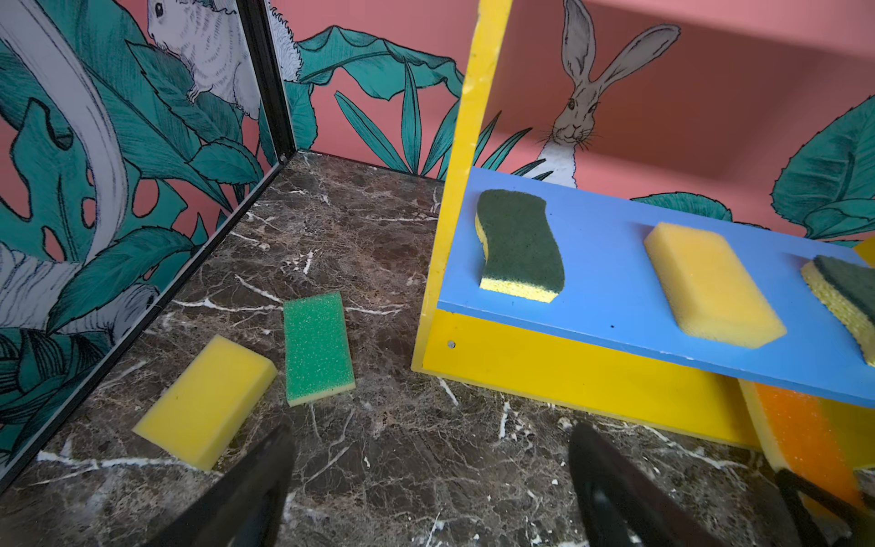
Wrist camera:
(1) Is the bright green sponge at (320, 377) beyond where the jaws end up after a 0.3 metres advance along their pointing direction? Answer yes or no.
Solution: No
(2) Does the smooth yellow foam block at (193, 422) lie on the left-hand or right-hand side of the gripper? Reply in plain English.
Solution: The answer is left.
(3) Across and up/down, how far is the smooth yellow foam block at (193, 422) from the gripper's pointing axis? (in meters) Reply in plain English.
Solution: To center the smooth yellow foam block at (193, 422) on the tool axis, the gripper moves 0.213 metres left and 0.160 metres down.
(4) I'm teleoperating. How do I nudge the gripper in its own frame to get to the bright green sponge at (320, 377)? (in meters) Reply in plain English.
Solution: In the end effector's own frame, reaching the bright green sponge at (320, 377) takes a move of 0.113 metres left, 0.162 metres down and 0.185 metres forward.
